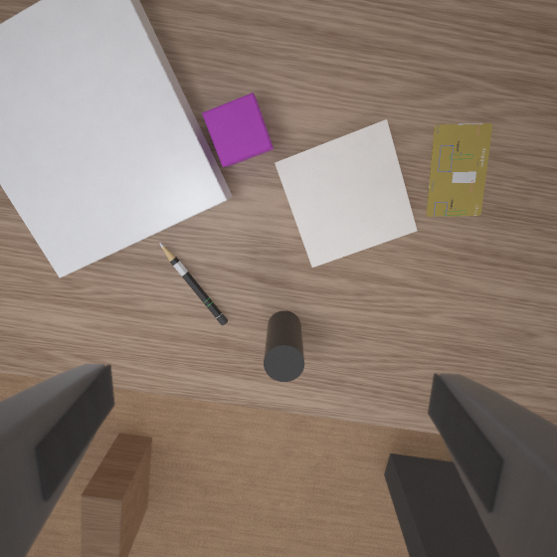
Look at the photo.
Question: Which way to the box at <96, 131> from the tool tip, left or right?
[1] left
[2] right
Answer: 1

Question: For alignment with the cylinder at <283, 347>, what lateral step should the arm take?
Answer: Right: 6 mm.

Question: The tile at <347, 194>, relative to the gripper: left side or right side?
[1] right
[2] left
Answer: 1

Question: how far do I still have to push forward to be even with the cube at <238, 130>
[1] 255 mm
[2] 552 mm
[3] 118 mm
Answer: 1

